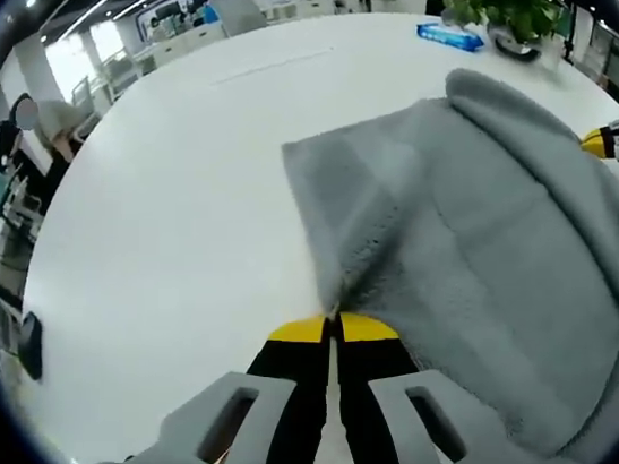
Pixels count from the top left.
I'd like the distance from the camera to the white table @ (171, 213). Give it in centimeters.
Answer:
19.3 cm
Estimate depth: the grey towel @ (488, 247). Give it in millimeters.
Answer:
124 mm
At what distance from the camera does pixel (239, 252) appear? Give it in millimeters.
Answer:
160 mm
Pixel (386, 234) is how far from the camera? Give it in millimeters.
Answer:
141 mm
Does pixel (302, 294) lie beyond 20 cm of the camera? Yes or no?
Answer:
no
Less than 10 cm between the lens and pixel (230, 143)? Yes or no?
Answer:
no
